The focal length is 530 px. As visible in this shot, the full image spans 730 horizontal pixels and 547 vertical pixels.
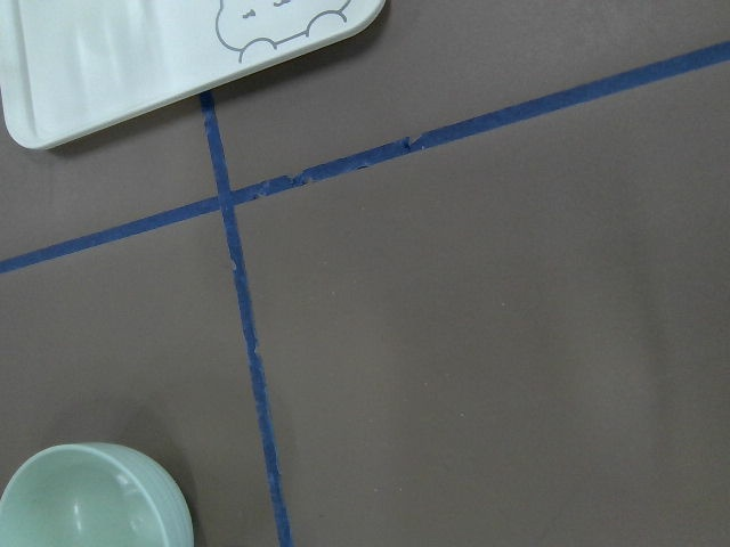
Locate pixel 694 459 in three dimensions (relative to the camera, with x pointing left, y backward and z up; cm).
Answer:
(-17.0, -27.3, -9.8)

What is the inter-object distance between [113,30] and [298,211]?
0.205 m

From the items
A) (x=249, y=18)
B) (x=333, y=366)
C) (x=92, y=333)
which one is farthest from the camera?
(x=92, y=333)

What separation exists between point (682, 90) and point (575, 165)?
0.065 m

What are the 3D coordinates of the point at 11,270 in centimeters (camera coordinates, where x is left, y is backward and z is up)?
(27.9, -41.4, 0.1)

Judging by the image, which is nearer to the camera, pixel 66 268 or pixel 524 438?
pixel 524 438

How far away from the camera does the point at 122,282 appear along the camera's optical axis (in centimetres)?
38.2

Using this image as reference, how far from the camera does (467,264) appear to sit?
310 millimetres

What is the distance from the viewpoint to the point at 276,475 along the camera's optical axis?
34.2cm

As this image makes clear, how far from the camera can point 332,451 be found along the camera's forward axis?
0.331 metres

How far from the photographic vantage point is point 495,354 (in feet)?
0.997

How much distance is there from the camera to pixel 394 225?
0.323 meters

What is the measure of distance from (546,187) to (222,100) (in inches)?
8.72

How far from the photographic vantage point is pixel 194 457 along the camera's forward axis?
14.18 inches

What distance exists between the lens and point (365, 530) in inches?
12.73

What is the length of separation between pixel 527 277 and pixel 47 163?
36.5 cm

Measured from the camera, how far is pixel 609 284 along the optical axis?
0.287m

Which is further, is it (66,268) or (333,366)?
(66,268)

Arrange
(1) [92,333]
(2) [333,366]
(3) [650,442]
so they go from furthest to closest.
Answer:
(1) [92,333], (2) [333,366], (3) [650,442]

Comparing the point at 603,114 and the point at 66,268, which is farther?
the point at 66,268

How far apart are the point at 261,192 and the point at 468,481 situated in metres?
0.222

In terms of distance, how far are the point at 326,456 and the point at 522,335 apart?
0.143 metres

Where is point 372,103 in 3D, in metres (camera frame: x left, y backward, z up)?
(-0.004, -0.330, 0.106)
